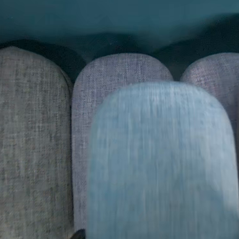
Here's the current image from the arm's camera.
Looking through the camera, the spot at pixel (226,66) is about 113 mm away.
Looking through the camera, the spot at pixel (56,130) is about 123 mm away.
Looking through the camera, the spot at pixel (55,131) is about 123 mm away.
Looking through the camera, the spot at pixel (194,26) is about 107 mm away.
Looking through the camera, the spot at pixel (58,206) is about 121 mm away.
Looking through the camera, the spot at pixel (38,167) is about 120 mm away.
